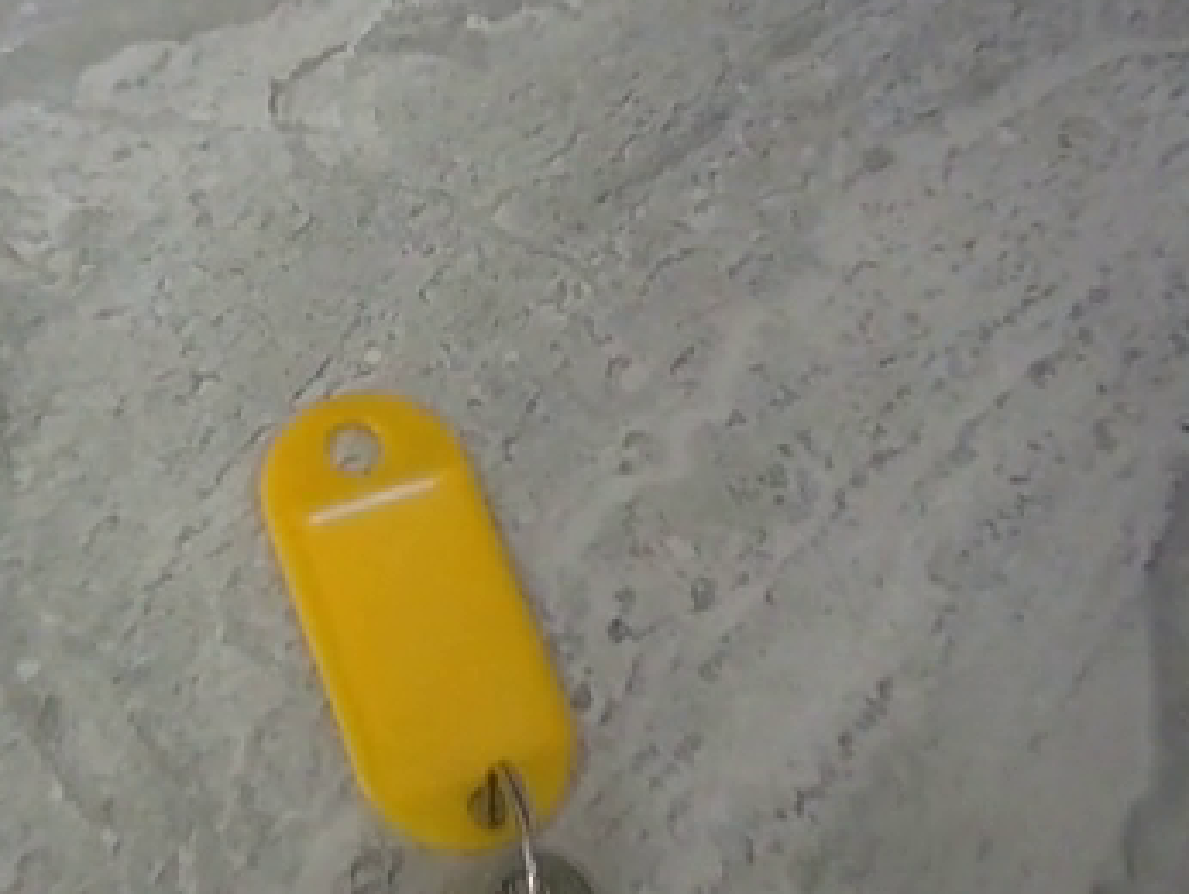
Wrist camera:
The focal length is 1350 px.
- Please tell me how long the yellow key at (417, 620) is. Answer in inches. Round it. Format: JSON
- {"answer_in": 2}
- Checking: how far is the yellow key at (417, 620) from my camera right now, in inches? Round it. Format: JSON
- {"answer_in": 5}
